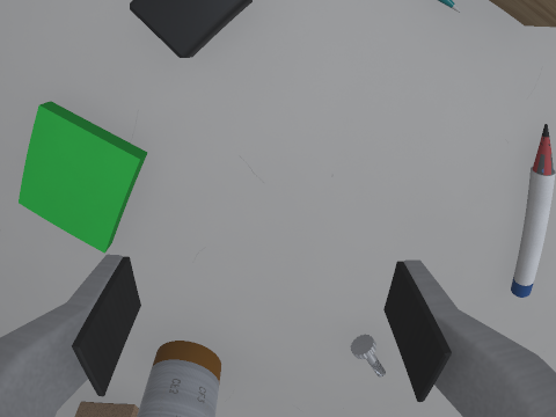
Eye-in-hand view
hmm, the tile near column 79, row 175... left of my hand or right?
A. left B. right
A
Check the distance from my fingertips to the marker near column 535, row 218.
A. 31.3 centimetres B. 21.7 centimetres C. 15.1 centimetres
C
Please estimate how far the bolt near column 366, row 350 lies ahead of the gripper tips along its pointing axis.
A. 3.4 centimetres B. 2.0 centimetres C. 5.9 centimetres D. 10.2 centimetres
C
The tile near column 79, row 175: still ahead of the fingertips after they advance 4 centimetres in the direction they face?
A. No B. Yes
B
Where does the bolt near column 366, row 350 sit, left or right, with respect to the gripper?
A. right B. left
A
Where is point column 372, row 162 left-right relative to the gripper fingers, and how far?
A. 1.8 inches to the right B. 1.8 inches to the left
A
